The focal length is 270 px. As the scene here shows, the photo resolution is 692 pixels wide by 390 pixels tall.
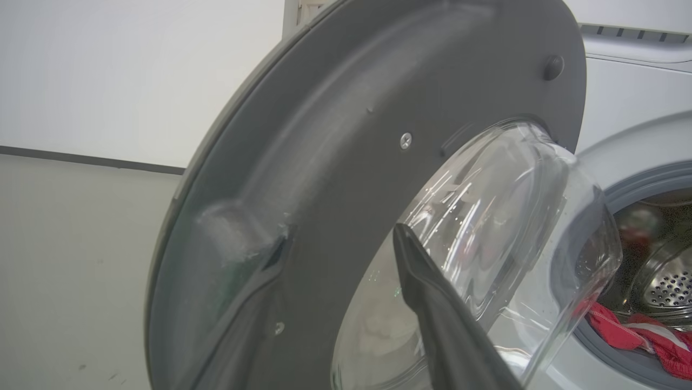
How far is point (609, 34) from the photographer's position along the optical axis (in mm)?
309

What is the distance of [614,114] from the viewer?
0.325m

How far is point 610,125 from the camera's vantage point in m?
0.332

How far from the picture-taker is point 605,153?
13.79 inches

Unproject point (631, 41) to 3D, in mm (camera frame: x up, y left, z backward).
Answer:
(207, -352, -297)

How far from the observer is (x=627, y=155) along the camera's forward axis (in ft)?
1.104

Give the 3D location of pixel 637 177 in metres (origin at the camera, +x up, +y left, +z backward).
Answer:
(0.043, -0.392, -0.334)

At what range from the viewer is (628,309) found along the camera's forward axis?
1.365 ft

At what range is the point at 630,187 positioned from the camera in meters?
0.342

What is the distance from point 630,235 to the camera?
386mm

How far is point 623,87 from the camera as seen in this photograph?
31.3cm
